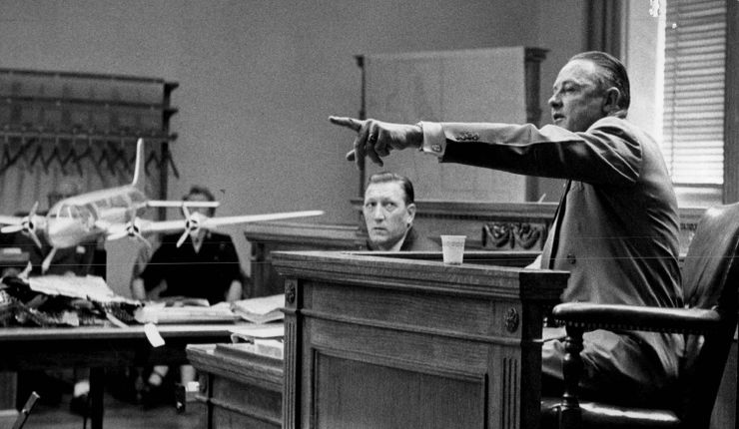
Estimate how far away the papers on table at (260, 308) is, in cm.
461.7
